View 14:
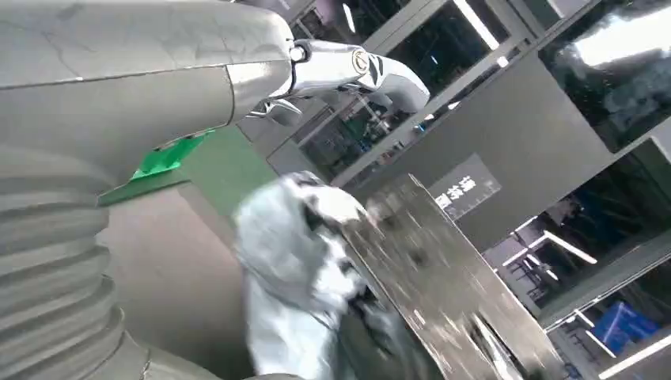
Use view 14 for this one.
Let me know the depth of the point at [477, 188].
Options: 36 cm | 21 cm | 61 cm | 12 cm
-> 36 cm
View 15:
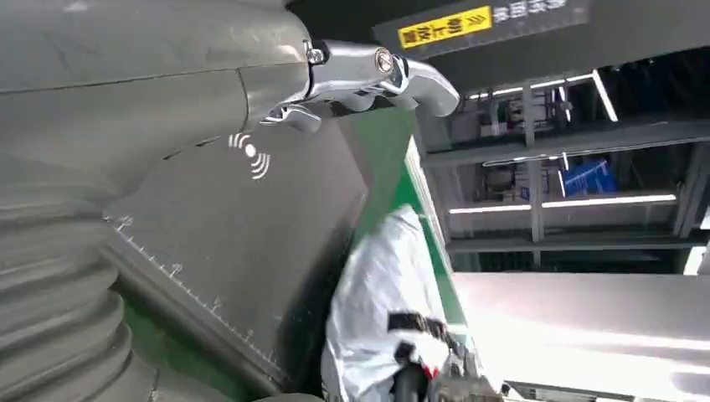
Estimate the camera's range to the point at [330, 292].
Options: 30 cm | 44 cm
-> 44 cm
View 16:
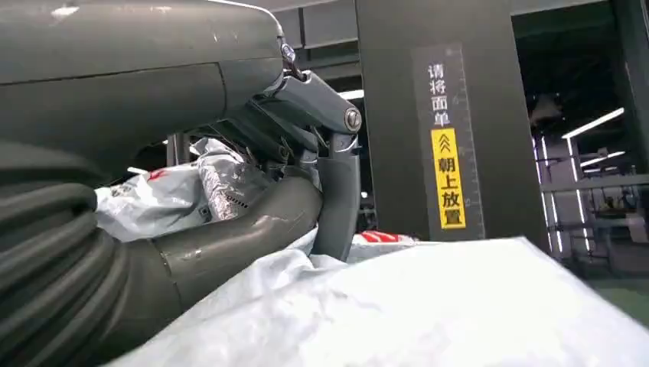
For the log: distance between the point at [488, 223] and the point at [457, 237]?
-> 3 cm.
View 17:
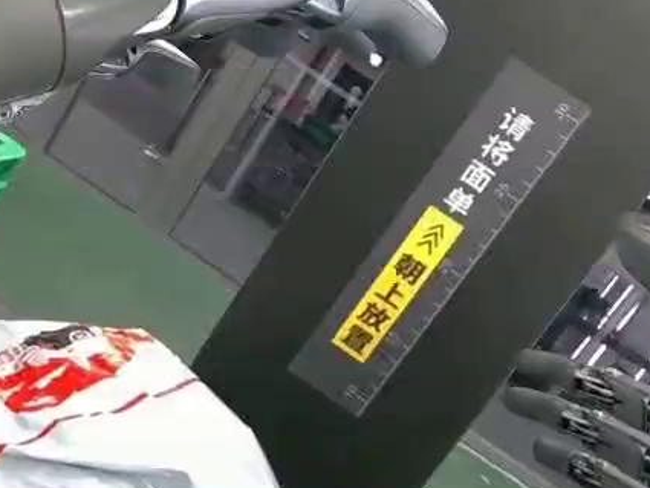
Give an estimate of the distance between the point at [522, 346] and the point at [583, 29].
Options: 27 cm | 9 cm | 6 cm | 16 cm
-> 16 cm
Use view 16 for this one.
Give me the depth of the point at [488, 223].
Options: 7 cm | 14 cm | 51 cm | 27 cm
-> 27 cm
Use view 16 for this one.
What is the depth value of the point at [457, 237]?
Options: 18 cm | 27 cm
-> 27 cm
